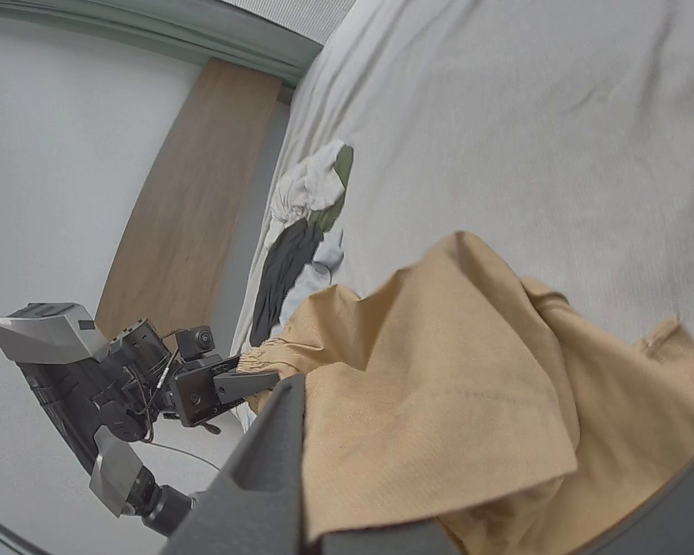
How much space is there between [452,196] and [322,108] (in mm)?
643

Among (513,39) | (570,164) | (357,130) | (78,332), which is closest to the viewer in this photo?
(570,164)

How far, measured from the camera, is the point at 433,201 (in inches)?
12.43

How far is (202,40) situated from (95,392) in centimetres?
141.9

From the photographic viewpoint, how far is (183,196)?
946 millimetres

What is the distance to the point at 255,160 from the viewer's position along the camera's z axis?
110.3cm

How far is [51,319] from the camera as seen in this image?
243 millimetres

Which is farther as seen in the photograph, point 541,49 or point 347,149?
point 347,149

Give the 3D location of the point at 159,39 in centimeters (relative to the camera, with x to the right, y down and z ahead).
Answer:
(-86.1, -109.5, 88.5)

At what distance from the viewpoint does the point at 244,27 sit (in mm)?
903

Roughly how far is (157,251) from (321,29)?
3.918 ft

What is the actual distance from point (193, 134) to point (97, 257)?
0.627 meters

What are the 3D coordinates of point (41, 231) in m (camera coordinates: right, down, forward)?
(-1.105, -0.119, 0.692)

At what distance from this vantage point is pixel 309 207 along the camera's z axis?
0.595m

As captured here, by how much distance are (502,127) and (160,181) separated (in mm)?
1105

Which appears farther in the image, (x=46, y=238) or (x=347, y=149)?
(x=46, y=238)

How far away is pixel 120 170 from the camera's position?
872 millimetres

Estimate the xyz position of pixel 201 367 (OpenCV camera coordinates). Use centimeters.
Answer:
(-13.8, 9.2, 25.7)

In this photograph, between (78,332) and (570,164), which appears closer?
(570,164)

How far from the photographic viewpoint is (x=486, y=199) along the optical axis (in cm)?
25.2

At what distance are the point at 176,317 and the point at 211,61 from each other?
3.931 feet

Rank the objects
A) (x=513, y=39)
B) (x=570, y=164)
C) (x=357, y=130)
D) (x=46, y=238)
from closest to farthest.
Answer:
1. (x=570, y=164)
2. (x=513, y=39)
3. (x=357, y=130)
4. (x=46, y=238)

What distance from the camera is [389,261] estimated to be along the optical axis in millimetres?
366
